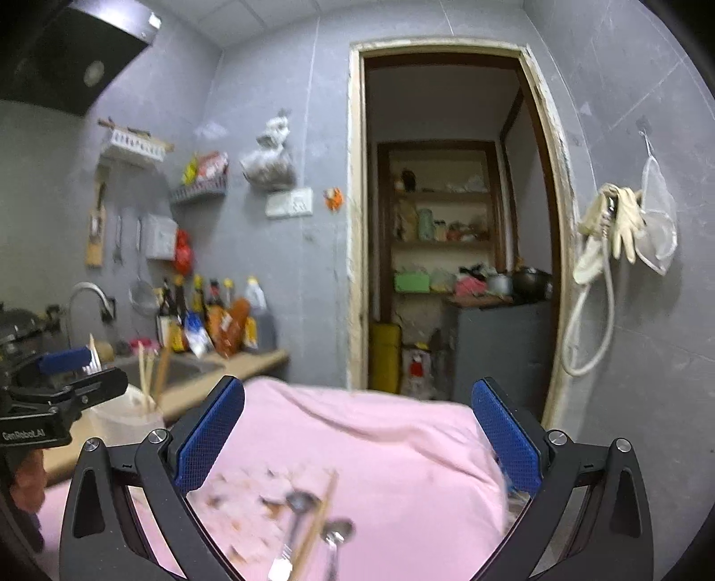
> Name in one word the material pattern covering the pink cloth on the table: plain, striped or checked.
Plain
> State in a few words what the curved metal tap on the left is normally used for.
Running water into the sink
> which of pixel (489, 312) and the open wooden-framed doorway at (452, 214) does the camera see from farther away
open wooden-framed doorway at (452, 214)
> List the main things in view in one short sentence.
There are spoons and a chopstick on a pink cloth, a sink with a tap, bottles on a counter, a doorway with shelves beyond it, and gloves and a hose on the right wall.
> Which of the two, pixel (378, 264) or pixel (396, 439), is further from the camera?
pixel (378, 264)
